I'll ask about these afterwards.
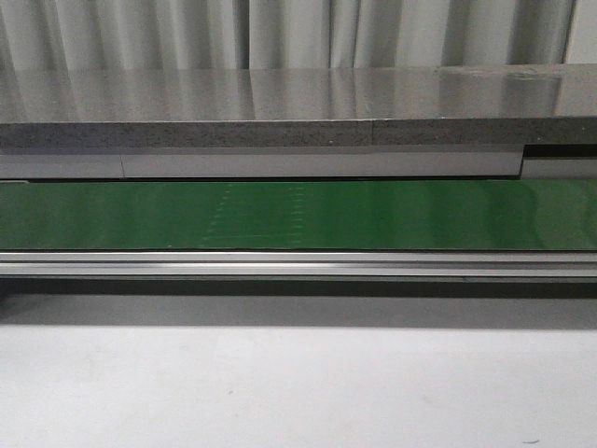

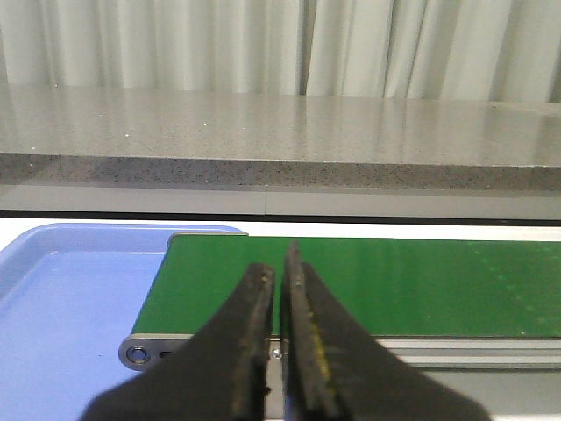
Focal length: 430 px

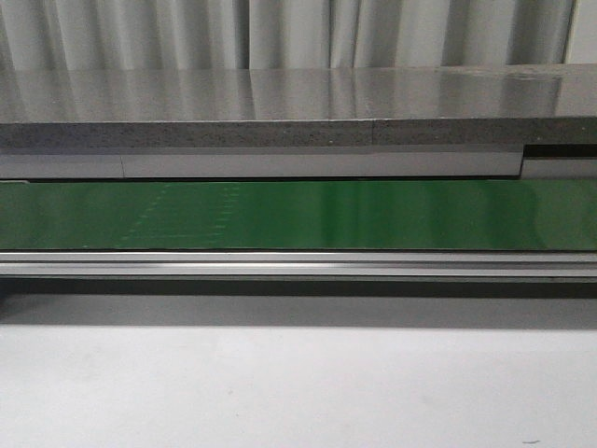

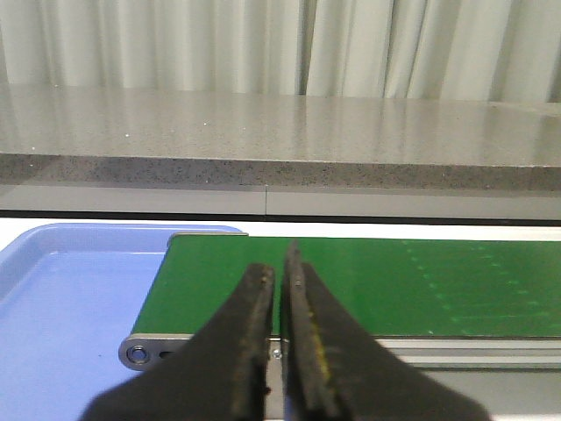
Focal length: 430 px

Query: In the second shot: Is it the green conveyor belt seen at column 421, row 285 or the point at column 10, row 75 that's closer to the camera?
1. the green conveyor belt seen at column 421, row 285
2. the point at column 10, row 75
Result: 1
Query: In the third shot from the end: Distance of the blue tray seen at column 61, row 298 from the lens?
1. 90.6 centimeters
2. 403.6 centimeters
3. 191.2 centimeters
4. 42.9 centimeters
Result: 4
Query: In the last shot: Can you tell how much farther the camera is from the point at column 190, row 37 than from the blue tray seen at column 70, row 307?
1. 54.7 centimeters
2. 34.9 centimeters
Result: 1
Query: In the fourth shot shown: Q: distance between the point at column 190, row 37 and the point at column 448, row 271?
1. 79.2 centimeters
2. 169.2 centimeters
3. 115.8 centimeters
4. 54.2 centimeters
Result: 1
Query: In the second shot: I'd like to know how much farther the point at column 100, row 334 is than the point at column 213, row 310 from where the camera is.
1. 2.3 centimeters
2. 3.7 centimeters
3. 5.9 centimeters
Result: 3
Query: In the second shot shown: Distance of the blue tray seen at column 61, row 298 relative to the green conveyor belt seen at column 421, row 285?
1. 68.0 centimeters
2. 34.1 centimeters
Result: 2
